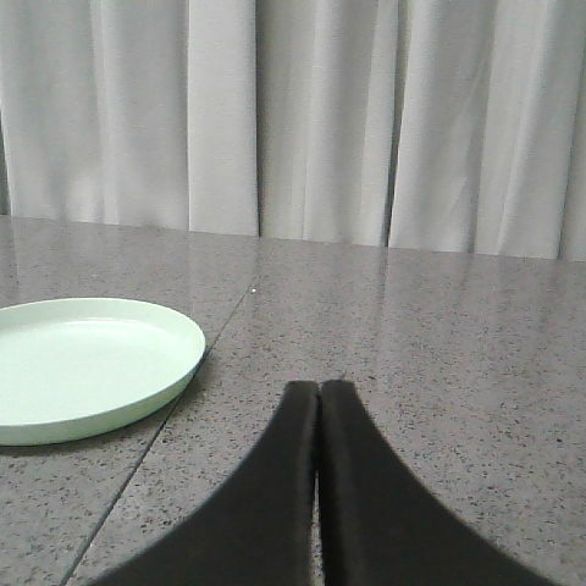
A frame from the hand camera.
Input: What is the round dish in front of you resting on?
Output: The round dish is resting on a speckled stone-like countertop.
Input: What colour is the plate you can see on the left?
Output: The plate is pale green.
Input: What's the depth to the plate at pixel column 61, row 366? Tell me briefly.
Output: Around 42.7 centimeters.
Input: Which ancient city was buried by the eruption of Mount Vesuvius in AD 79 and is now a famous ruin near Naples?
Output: The city was Pompeii.
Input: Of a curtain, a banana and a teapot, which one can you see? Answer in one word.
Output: Curtain
